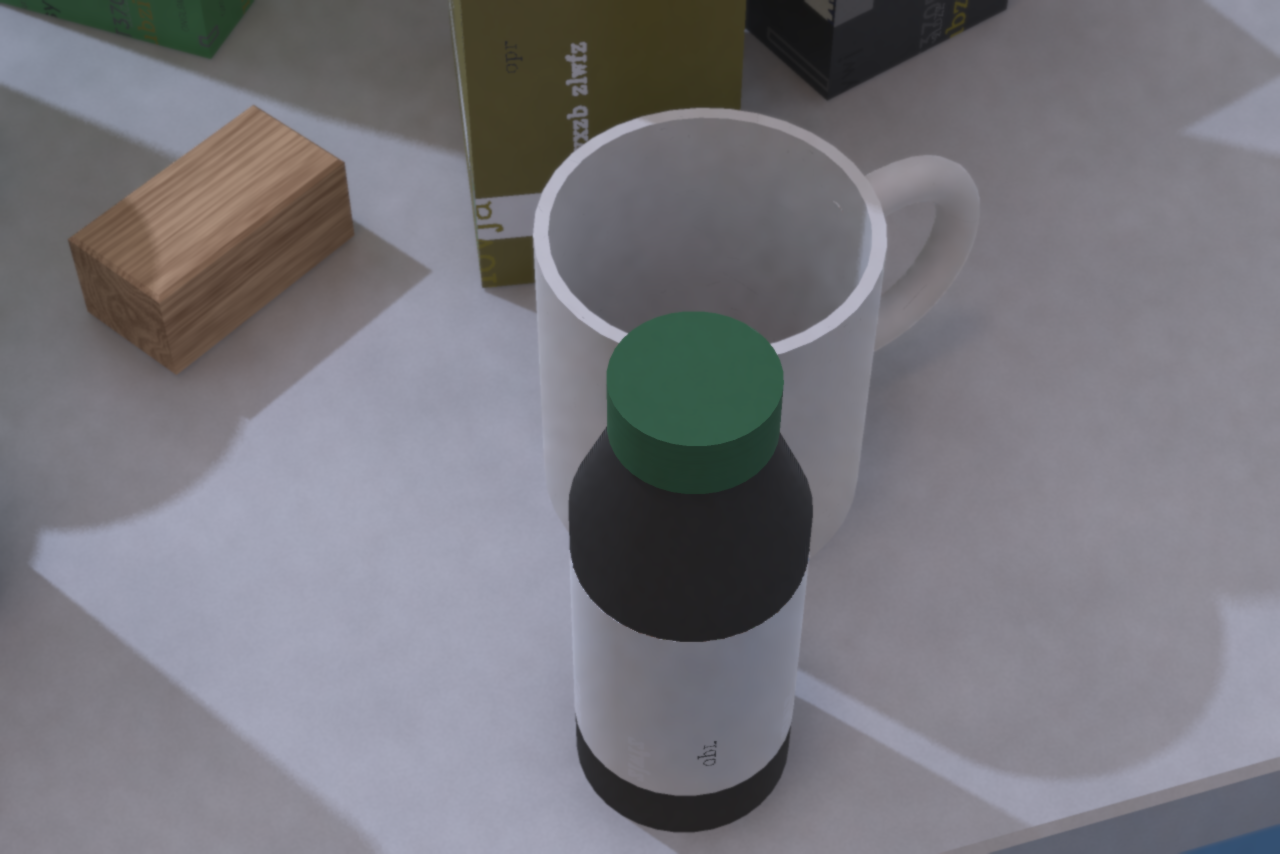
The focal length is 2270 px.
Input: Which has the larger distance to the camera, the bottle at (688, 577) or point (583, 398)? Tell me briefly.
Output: point (583, 398)
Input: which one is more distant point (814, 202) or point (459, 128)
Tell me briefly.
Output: point (459, 128)
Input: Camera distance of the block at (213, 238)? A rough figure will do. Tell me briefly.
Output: About 53 cm from the camera.
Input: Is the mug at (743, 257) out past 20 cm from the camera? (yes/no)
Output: yes
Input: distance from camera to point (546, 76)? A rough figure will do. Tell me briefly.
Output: Maybe 50 cm.
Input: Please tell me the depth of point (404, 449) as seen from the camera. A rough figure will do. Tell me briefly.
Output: It's roughly 52 cm from the lens.
